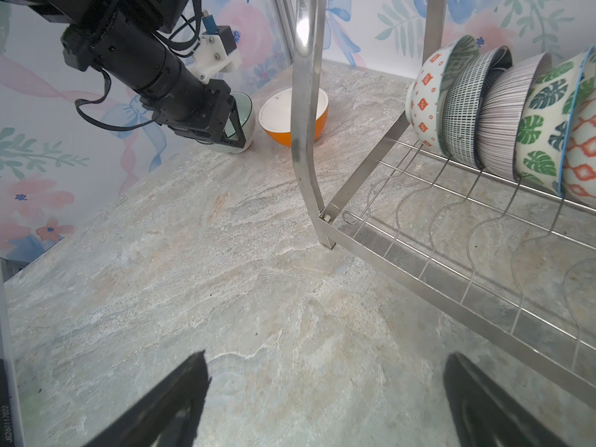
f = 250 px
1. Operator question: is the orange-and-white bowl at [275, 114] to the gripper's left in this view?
Yes
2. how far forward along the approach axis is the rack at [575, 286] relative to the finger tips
4.9 in
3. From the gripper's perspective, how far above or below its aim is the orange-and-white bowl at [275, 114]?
2.0 in up
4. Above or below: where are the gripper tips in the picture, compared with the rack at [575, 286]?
Below
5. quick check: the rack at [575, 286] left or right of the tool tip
Right
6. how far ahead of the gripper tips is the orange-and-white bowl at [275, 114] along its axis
16.3 in
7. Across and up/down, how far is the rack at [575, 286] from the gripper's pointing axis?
9.6 in right / 2.8 in down
